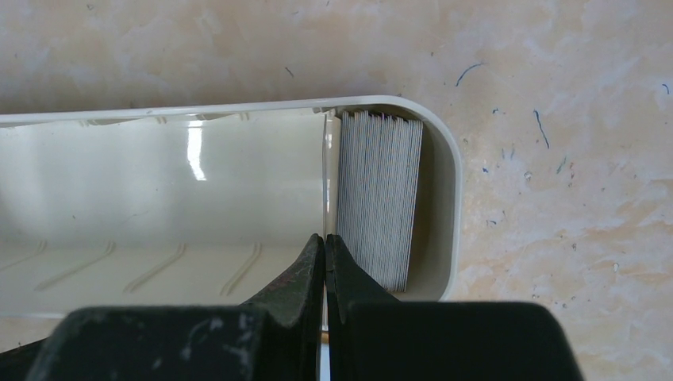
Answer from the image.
Tell me which of point x=576, y=329 and point x=501, y=56 sits nearer to the lens. point x=501, y=56
How far are point x=44, y=258 and point x=458, y=45 from each other in cm? 30.8 centimetres
Checking: how far is point x=299, y=25 from my camera right now in cm? 19.8 centimetres
Distance of point x=458, y=45 from the lens in cm? 19.3 centimetres
depth of point x=90, y=143
Report lengths in cm. 23.0 centimetres
